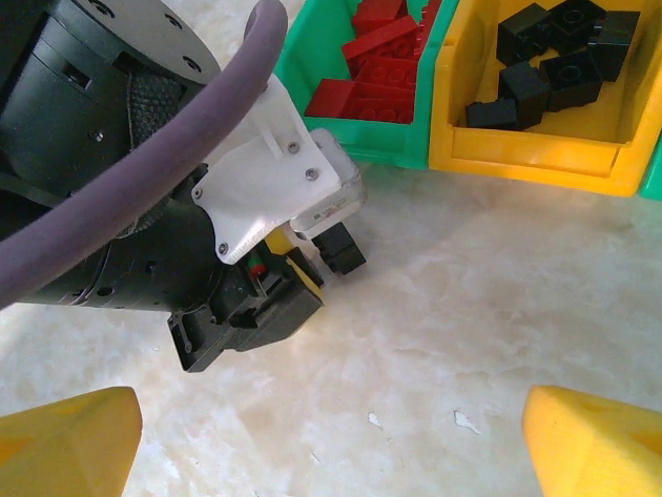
<question>Compute the depth of the spot at pixel 171,210 in camera coordinates. Tell me briefly.</question>
<answer>It's about 0.188 m away.</answer>
<question>Please tell me the depth of the yellow bin at 540,152 as seen from the camera. Tell me briefly.</question>
<answer>The depth is 0.246 m.</answer>
<question>Which has more distance from the camera: the spot at pixel 110,440 or the spot at pixel 70,131? Tell me briefly.</question>
<answer>My answer is the spot at pixel 70,131.</answer>
<question>Need depth of the spot at pixel 117,132 from the camera. Tell me briefly.</question>
<answer>Roughly 0.115 m from the viewpoint.</answer>
<question>Give the depth of the spot at pixel 295,446 relative to the camera. Tell me briefly.</question>
<answer>It's roughly 0.259 m from the lens.</answer>
<question>Is the gap between the camera and the spot at pixel 99,55 smaller than 0.05 m?</question>
<answer>No.</answer>
<question>What's the spatial distance between the yellow bin at 540,152 and the spot at pixel 99,55? Tell me briefly.</question>
<answer>0.233 m</answer>
